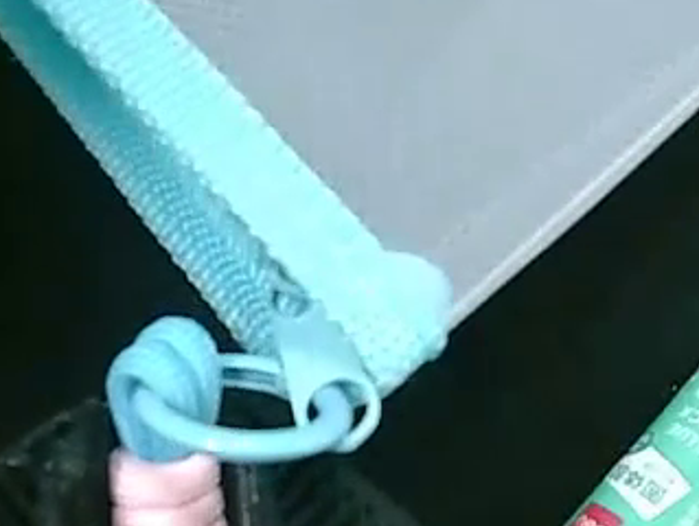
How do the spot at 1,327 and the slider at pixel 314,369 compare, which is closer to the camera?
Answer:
The slider at pixel 314,369
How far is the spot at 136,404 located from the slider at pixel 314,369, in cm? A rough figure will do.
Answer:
2cm
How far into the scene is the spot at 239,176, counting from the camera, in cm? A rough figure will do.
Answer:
11cm
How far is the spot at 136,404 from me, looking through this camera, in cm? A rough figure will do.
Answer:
11cm
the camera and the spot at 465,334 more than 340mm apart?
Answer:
No
